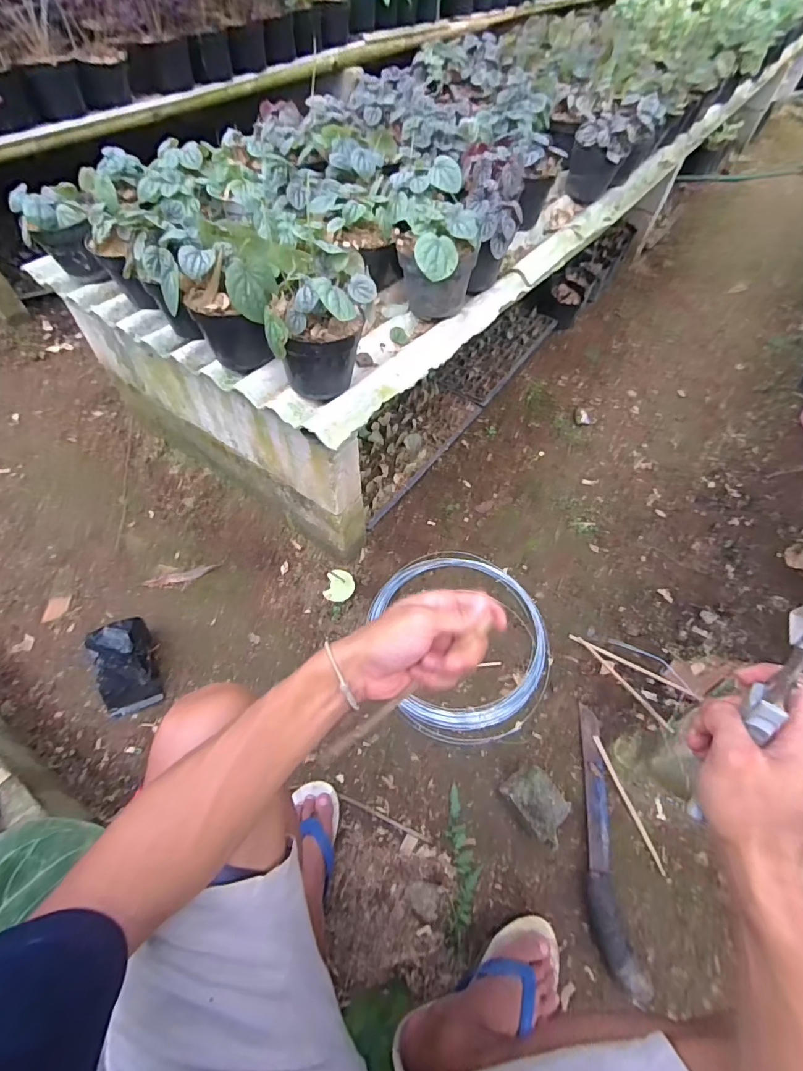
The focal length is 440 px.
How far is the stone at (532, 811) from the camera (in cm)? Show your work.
Edge pixels: (505, 780), (557, 846)
True size ≈ 13.9 cm
Size in the image = √((557 − 505)² + (846 − 780)²) = 84 px
Distance = focal length × true size ÷ size in the image = 440 × 13.9 ÷ 84 = 72.8 cm
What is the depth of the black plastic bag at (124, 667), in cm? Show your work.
Edge pixels: (114, 621), (141, 711)
True size ≈ 17.1 cm
Size in the image = √((141 − 114)² + (711 − 621)²) = 94 px
Distance = focal length × true size ÷ size in the image = 440 × 17.1 ÷ 94 = 80.0 cm
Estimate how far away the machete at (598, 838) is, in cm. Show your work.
Edge pixels: (579, 704), (640, 1006)
True size ≈ 50.0 cm
Size in the image = √((640 − 579)² + (1006 − 704)²) = 308 px
Distance = focal length × true size ÷ size in the image = 440 × 50.0 ÷ 308 = 71.4 cm
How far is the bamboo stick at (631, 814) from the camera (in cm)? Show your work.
Edge pixels: (593, 734), (666, 878)
True size ≈ 27.4 cm
Size in the image = √((666 − 593)² + (878 − 734)²) = 161 px
Distance = focal length × true size ÷ size in the image = 440 × 27.4 ÷ 161 = 74.9 cm
